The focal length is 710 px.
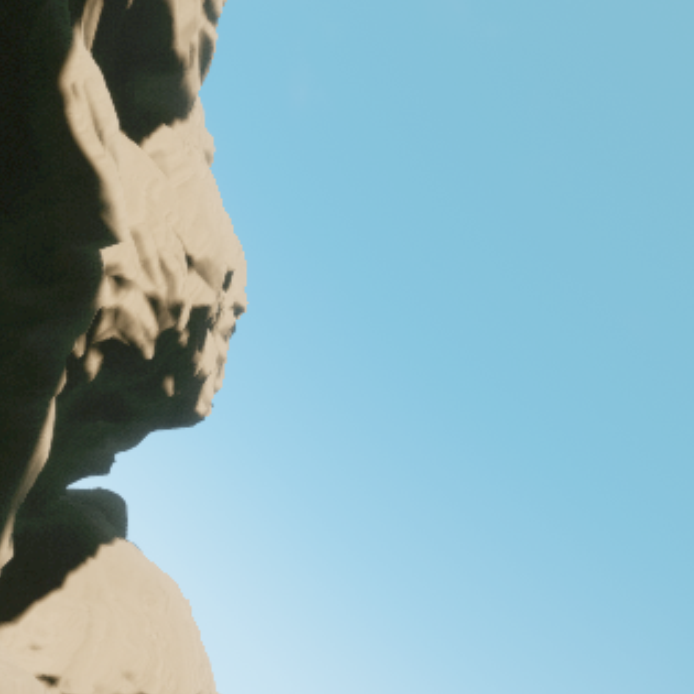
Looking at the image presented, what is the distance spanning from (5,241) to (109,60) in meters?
21.5

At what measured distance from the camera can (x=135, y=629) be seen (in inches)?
1643

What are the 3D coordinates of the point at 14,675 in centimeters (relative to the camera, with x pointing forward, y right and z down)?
(2725, -1330, 1286)

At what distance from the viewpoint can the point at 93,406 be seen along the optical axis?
4294 centimetres

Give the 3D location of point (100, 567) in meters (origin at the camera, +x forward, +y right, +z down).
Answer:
(43.71, -15.81, 13.69)

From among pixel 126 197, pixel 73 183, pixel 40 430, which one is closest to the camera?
pixel 73 183

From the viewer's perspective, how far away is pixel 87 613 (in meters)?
39.4

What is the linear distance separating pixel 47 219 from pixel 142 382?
20267 mm

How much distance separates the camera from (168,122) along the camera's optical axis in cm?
4979

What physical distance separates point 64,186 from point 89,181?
0.94 meters

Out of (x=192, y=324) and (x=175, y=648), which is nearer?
(x=175, y=648)

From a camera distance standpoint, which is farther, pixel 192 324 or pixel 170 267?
pixel 192 324

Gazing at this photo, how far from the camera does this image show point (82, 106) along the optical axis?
2361 cm

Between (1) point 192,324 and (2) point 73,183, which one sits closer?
(2) point 73,183

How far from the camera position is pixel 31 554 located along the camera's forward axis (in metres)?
40.0

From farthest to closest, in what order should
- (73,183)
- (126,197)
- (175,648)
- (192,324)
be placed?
(192,324) → (175,648) → (126,197) → (73,183)

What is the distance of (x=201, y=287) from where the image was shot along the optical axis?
46.4 meters

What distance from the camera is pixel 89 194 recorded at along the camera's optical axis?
25244mm

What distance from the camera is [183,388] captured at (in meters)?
53.1

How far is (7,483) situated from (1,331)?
812 cm

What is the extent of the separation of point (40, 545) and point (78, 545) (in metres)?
2.81

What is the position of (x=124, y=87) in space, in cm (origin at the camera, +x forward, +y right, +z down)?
(4539, -1561, -1815)

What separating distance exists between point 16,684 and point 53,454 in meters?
19.1
